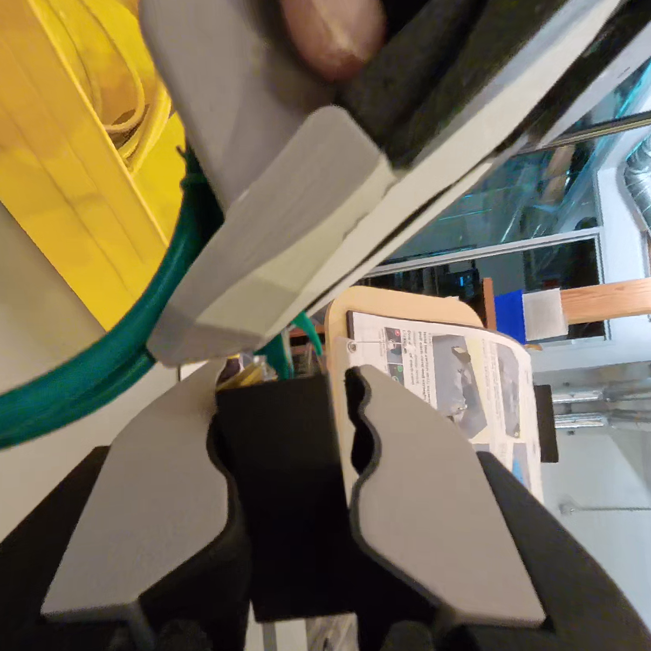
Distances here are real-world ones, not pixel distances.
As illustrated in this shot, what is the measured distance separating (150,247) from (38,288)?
9.1 centimetres

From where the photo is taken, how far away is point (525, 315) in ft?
5.753

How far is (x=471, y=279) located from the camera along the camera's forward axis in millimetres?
4816

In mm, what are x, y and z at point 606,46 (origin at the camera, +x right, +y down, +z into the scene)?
(49, -48, 93)

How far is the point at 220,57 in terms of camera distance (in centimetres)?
7.8

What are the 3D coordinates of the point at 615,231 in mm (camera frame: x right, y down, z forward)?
(2361, -695, 3992)

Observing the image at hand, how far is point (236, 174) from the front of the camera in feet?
0.252

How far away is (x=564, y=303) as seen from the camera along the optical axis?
274.0 centimetres

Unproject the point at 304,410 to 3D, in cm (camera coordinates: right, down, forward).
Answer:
(-0.5, 1.8, 8.4)

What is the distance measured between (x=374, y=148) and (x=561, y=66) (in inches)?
1.50

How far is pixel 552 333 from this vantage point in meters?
1.700

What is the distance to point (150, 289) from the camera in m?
0.088

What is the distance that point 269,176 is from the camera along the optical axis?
0.071m

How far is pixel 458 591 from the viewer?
0.060 m
